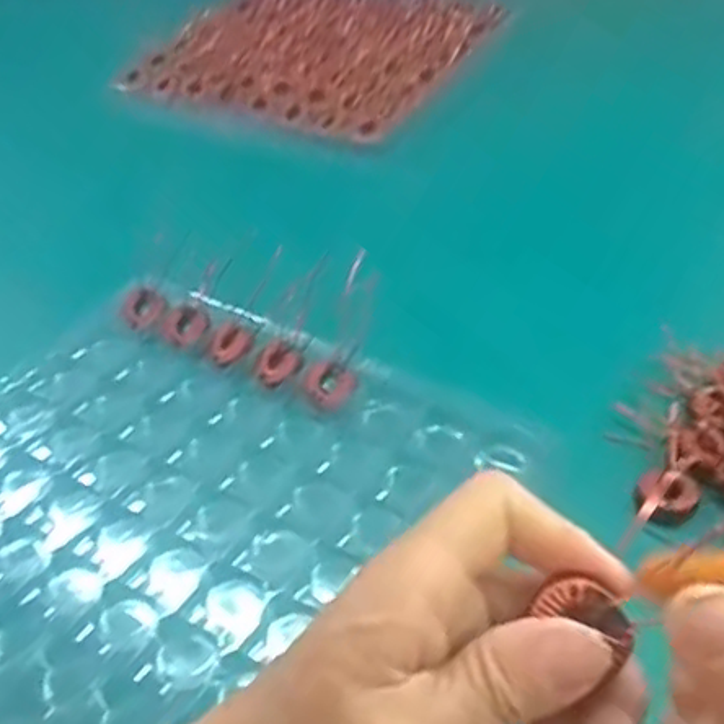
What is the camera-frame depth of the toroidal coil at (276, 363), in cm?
51.2
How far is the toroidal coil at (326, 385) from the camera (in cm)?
49.5
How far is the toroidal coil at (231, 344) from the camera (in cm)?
52.8
